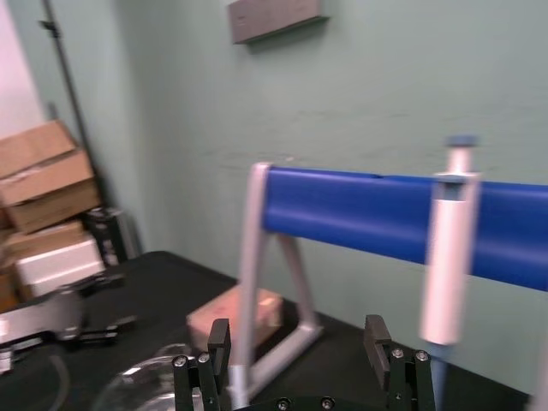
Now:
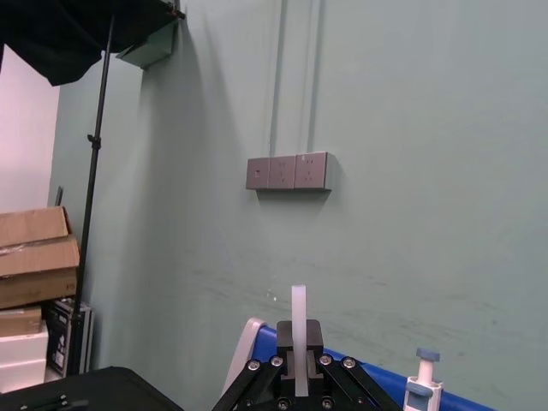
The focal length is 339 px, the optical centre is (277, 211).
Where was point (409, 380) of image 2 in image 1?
[437, 174]
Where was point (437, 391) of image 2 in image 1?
[475, 182]
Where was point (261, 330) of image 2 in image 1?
[271, 171]
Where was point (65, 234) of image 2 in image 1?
[72, 147]
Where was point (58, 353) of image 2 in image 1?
[107, 254]
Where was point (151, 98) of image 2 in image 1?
out of view
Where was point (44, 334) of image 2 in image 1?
[90, 242]
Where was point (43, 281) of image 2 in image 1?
[69, 196]
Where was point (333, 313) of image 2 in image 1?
[352, 159]
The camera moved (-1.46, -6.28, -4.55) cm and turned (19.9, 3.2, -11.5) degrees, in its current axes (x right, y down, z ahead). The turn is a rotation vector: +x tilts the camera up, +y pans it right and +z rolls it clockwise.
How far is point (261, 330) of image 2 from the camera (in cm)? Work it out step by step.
Same point in image 1: (271, 171)
Lens distortion: small
Without the rotation = (271, 171) rotated by (-19.9, -3.2, 11.5) degrees = (248, 287)
Shift in y = 287 - 330 = -43 px
Pixels from centre = 287 - 211 = 76 px
Depth = (focal length · move down - pixels from centre · move ahead) / shift = (339 · (-6.28) - 76 · (-4.55)) / (-43) = (-2128.92 - (-345.8)) / (-43) = -1783.12 / (-43) = 41.5 cm
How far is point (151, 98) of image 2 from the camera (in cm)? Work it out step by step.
Same point in image 1: out of view, so can't triangulate
Estimated depth ≈ 143.2 cm
